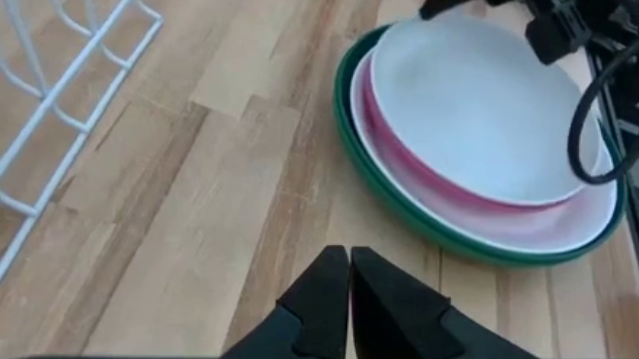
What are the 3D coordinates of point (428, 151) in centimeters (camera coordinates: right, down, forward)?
(8.3, -2.2, 36.8)

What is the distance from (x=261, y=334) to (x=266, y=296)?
237 mm

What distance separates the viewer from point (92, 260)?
0.275 metres

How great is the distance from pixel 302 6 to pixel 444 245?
11.52 inches

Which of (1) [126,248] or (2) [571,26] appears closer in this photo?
(1) [126,248]

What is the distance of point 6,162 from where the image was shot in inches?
10.86

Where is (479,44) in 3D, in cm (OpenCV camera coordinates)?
(14.0, -11.8, 42.0)

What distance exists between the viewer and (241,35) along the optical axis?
0.432 meters

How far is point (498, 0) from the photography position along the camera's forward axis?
34.7 centimetres

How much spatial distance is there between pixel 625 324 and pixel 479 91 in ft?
0.717

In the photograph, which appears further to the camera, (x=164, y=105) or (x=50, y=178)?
(x=164, y=105)

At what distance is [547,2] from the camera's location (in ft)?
1.076

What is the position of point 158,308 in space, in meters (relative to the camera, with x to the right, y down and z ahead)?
(-0.094, 0.075, 0.270)

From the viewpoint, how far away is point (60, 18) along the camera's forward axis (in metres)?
0.378

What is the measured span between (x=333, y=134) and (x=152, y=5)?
203 mm

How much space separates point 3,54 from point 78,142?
0.326 ft

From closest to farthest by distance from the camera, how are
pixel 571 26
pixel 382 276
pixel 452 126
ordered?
pixel 382 276
pixel 571 26
pixel 452 126

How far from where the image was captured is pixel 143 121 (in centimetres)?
34.4

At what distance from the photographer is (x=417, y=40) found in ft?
1.332

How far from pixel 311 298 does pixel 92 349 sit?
22.1cm

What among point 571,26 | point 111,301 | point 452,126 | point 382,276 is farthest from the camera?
point 452,126

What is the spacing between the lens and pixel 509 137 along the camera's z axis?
404mm

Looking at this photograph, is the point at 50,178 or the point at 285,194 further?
the point at 285,194
